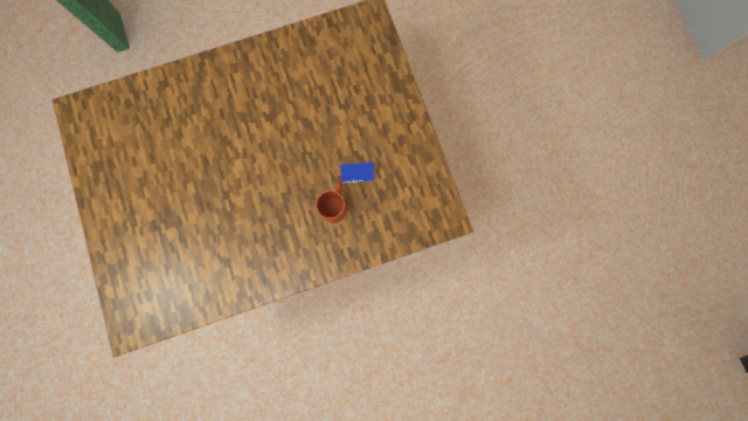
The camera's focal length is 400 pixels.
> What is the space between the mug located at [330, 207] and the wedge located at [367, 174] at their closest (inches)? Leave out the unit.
1
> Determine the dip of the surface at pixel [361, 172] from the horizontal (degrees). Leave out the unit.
38
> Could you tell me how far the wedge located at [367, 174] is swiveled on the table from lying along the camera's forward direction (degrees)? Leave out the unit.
86
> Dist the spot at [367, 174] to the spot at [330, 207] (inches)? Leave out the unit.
6
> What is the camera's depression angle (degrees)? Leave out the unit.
81
